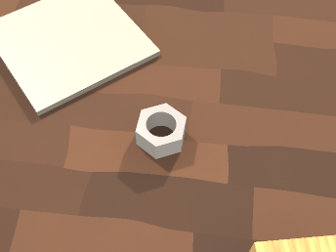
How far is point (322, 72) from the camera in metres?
0.21

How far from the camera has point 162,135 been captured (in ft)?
0.61

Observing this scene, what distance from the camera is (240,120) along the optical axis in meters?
0.19

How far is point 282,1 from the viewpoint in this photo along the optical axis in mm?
236

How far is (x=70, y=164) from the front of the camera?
0.18 metres

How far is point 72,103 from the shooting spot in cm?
19.5

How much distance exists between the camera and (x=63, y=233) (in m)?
0.16

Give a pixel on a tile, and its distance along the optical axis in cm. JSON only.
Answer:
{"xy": [68, 44], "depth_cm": 21.1}

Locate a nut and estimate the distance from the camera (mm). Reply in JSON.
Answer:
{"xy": [160, 119], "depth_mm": 185}

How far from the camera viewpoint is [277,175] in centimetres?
17.6
